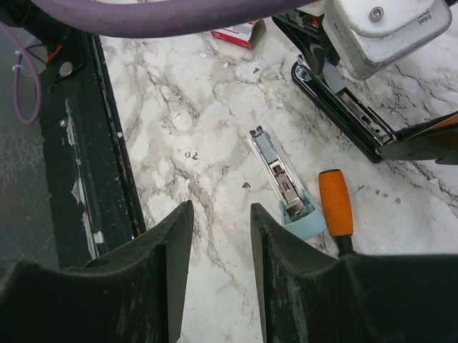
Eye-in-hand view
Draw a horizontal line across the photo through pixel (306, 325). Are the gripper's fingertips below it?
No.
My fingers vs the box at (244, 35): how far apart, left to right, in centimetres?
2.4 centimetres right.
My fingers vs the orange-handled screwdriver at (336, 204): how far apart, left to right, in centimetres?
10.6 centimetres right.
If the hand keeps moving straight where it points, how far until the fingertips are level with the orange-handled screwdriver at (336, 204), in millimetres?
68 millimetres.
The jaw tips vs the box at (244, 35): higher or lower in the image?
Lower.
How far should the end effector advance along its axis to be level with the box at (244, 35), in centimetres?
28.7 centimetres.
